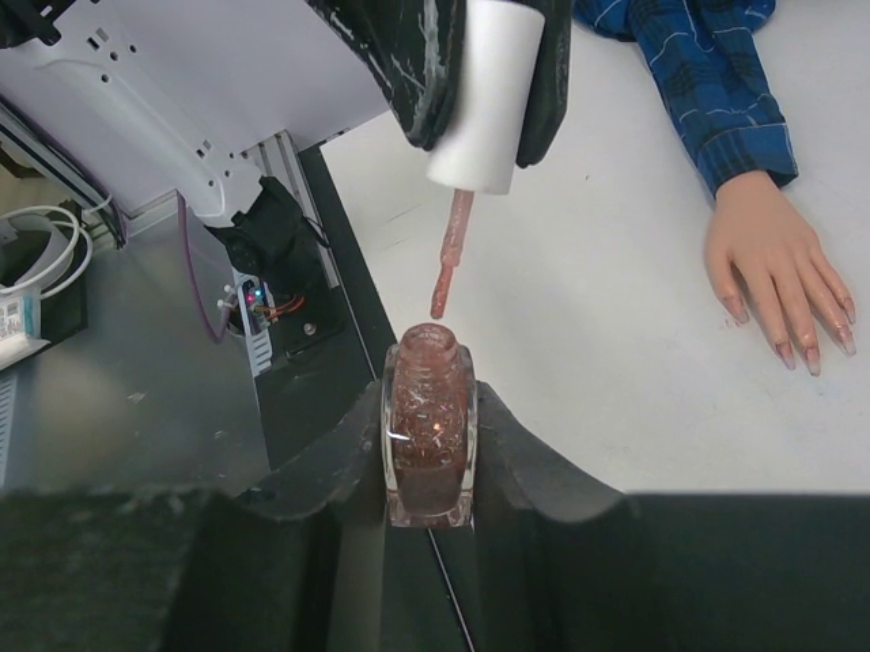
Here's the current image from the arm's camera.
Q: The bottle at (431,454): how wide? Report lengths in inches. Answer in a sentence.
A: The bottle at (431,454) has a width of 0.8 in.
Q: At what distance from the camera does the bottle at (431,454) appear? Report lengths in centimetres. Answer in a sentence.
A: The bottle at (431,454) sits 11.0 cm from the camera.
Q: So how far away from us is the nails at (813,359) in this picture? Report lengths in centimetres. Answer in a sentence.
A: In camera coordinates, the nails at (813,359) has a depth of 42.1 cm.
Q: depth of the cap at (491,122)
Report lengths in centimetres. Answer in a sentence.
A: The range from the camera to the cap at (491,122) is 8.6 cm.
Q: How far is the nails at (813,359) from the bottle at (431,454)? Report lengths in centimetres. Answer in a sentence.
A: The direct distance between the nails at (813,359) and the bottle at (431,454) works out to 43.4 cm.
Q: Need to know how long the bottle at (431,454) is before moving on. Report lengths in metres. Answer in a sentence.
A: The longest visible dimension of the bottle at (431,454) is 0.047 m.
